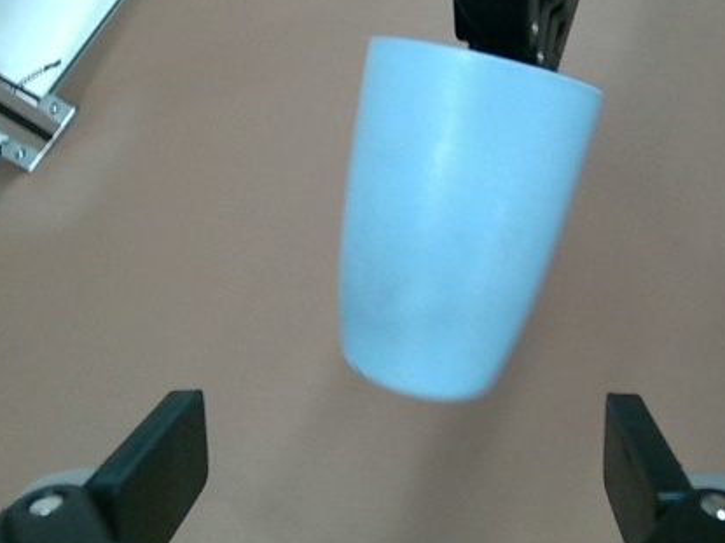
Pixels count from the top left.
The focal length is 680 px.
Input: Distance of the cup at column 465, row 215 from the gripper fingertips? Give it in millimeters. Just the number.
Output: 92
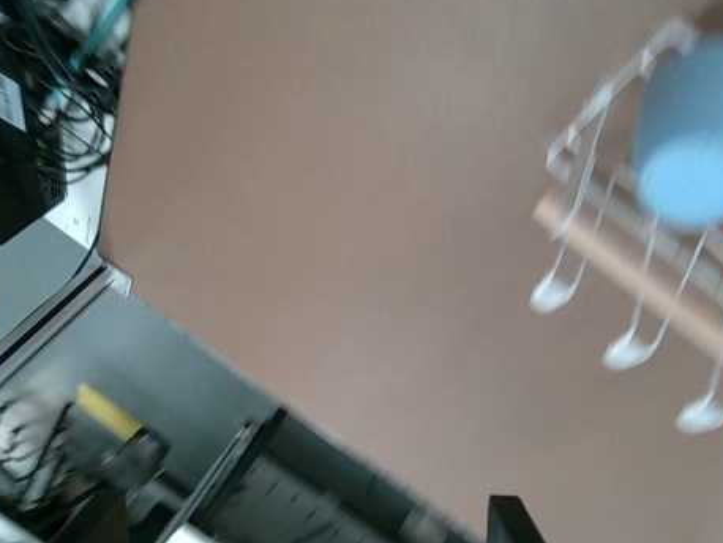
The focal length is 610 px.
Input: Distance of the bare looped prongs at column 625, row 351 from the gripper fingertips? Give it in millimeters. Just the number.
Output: 321
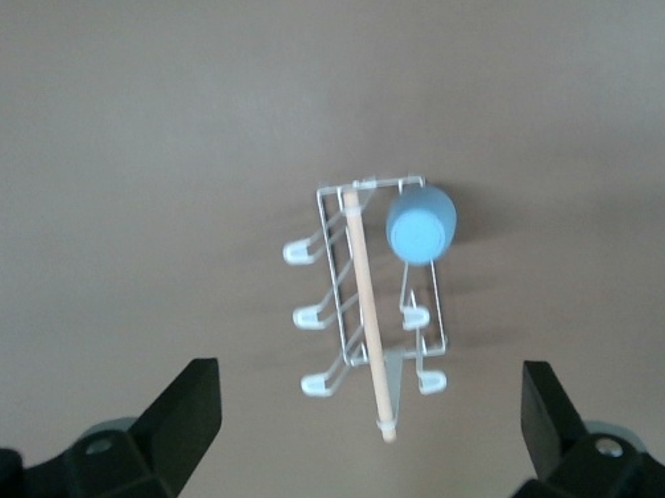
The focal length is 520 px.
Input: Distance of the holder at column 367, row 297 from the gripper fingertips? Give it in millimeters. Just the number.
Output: 322
